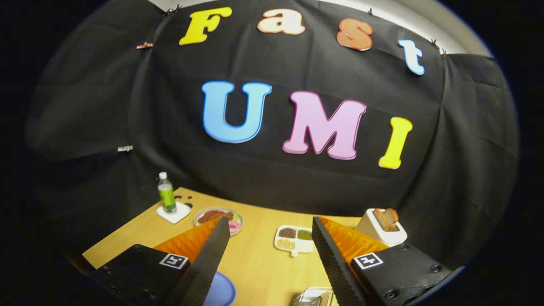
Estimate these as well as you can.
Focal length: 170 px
hey which is further back, the spot at (171,67) or the spot at (233,231)
the spot at (171,67)

How far is the spot at (243,113) from me, looking through this camera? In inches, please.
29.0 inches

What is the distance between the camera and the spot at (224,104)? In inches, please.
28.8 inches

Looking at this photo, what's the depth of the spot at (180,139)? In inches, please.
31.8 inches

How far is the spot at (194,120) from where the picture was taken? In inches, please.
30.3 inches

how far apart the spot at (171,67) and the spot at (405,140)
In inches, please.
52.0 inches

What depth would a depth sensor at the camera report for the spot at (405,140)? In inches, please.
27.3 inches

